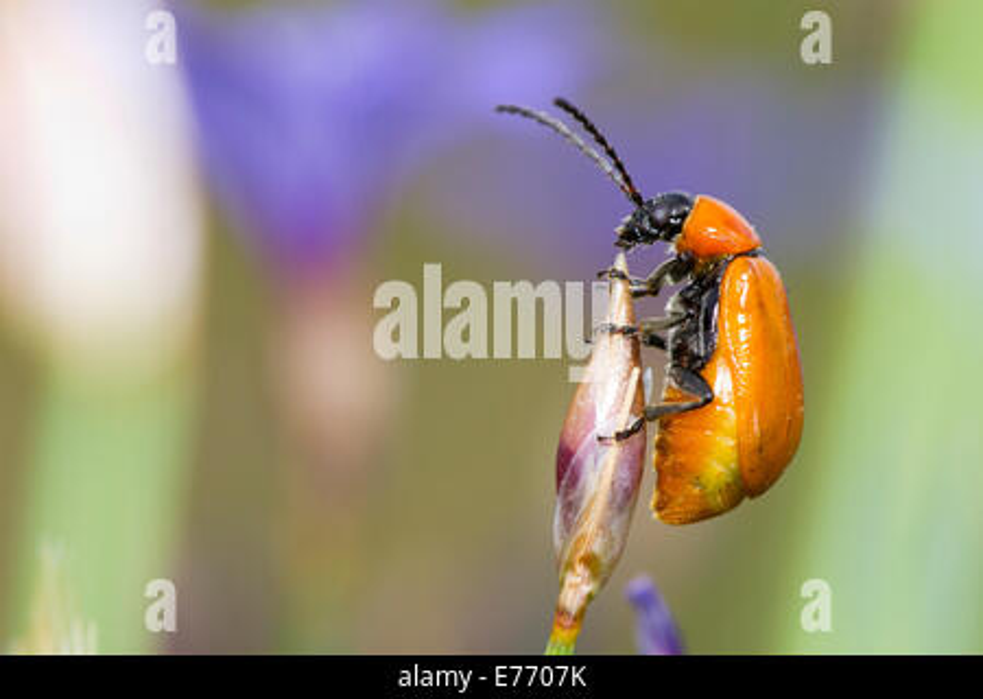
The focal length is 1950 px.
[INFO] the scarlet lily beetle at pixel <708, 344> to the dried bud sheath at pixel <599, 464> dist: 0.014m
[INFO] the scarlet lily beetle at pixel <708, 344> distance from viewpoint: 0.067m
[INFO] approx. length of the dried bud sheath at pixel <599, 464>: 0.011m
